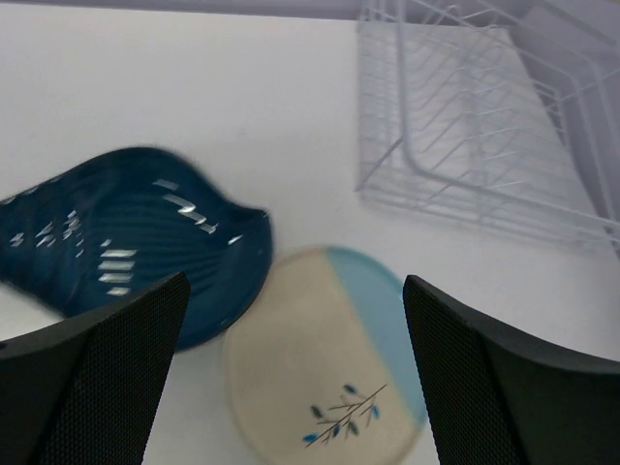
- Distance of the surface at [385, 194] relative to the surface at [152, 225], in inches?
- approx 9.6 in
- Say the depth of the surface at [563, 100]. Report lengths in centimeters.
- Maybe 60.8 cm.
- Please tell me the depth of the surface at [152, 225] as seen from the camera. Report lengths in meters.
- That's 0.300 m.
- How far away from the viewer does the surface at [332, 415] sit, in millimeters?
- Somewhere near 326 mm.
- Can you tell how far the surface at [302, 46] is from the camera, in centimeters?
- About 43.9 cm.
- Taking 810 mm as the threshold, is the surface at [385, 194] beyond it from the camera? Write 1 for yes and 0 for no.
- 0
